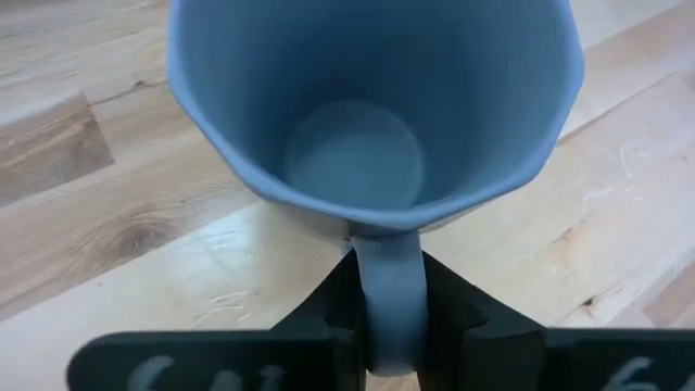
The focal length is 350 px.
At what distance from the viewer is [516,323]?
0.060m

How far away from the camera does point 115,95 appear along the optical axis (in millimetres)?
173

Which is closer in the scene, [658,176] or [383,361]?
[383,361]

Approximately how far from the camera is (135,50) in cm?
18.4

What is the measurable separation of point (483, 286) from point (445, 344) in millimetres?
127

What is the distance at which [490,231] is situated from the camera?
0.626ft

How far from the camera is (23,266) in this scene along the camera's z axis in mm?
141

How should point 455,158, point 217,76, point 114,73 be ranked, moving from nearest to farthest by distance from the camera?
point 217,76 < point 455,158 < point 114,73

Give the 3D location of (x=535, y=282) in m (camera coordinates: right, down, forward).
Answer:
(0.098, 0.045, 0.186)

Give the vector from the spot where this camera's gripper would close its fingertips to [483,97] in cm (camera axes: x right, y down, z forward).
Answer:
(3.2, -5.1, 0.2)

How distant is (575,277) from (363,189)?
13.6 cm

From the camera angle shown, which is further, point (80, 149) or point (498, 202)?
point (498, 202)

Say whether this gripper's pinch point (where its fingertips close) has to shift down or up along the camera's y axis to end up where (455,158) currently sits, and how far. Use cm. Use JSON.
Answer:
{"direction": "up", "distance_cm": 3.4}

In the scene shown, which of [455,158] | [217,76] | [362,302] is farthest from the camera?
[455,158]

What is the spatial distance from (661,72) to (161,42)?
0.355 m

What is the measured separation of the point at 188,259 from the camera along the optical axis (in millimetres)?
155

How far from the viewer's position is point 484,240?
18.8 cm

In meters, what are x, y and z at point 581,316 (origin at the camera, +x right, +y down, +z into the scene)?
(0.122, 0.062, 0.185)

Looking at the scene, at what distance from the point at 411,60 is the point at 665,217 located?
0.208 m

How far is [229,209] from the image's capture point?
6.54 inches

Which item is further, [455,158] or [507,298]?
[507,298]

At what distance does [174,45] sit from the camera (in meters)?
0.076

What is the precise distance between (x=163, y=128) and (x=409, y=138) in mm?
120

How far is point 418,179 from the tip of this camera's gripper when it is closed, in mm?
48

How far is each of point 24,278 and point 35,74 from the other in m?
0.099

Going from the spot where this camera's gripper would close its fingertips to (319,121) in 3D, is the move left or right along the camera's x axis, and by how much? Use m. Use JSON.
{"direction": "left", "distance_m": 0.023}

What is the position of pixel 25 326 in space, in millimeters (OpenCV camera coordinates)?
(-125, 49, 134)
